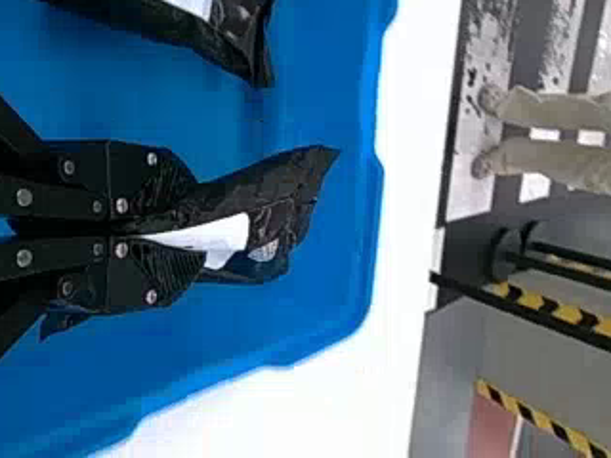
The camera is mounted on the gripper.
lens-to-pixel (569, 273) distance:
6.4 ft
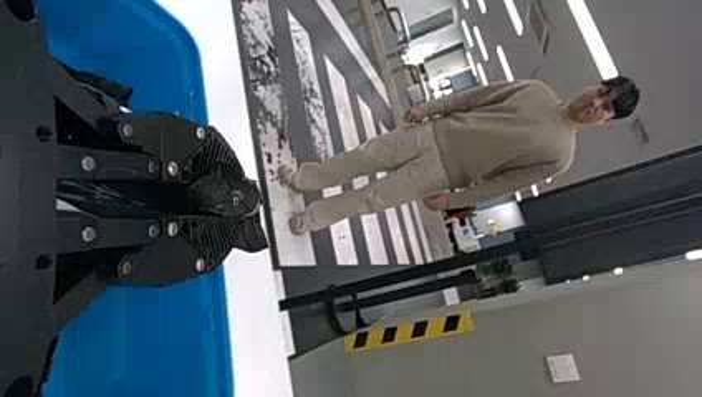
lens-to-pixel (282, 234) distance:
6.4 ft
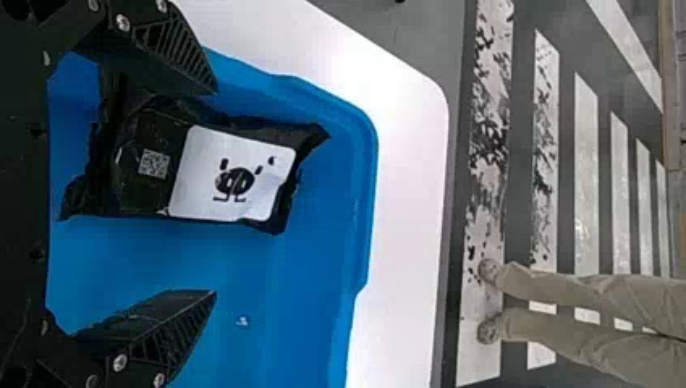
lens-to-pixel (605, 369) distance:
4.5 ft
